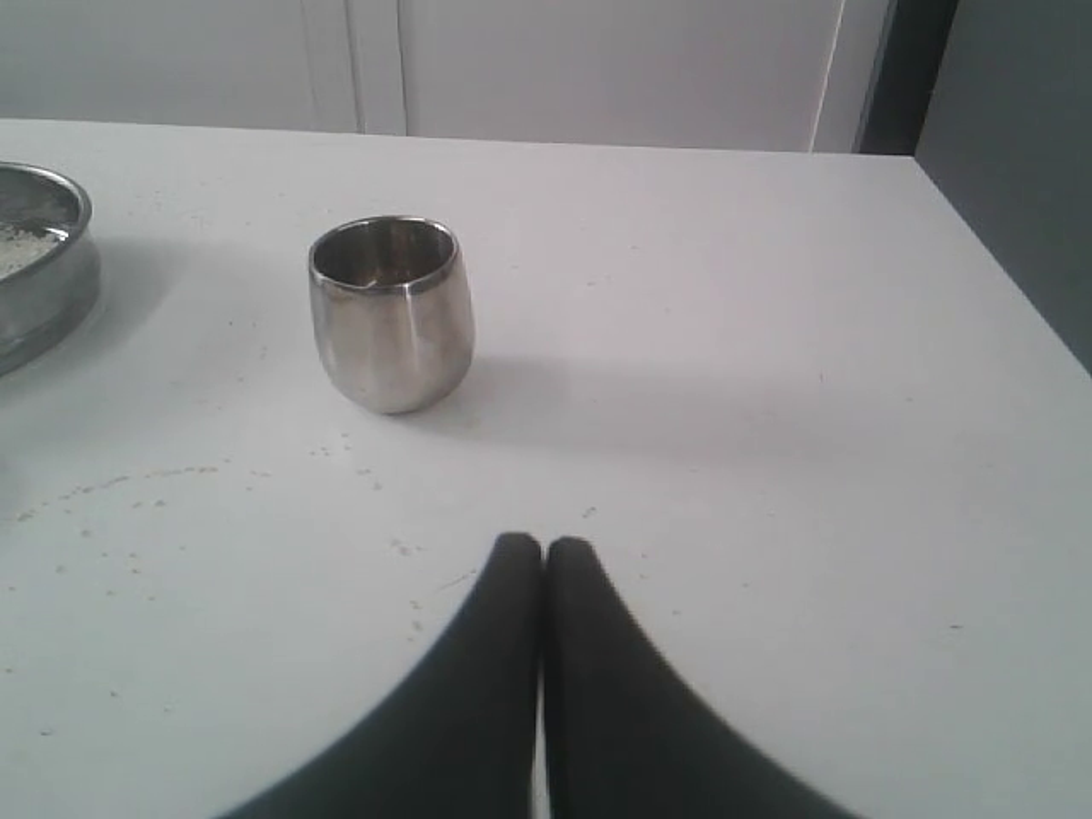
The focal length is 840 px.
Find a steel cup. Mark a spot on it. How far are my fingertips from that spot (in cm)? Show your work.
Where the fingertips would meet: at (540, 596), depth ~ 12.0 cm
Steel cup: at (389, 316), depth ~ 36.3 cm
Forward = object depth - fingertip depth = 36.3 - 12.0 = 24.3 cm
Right of the fingertips ~ -6.6 cm
Down from the fingertips ~ -5.6 cm
Straight-line distance = sqrt(forward**2 + right**2 + down**2) = sqrt(24.3**2 + (-6.6)**2 + (-5.6)**2) = 25.8 cm
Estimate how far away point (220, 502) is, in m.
0.360
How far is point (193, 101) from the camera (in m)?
1.141
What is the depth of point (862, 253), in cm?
55.4
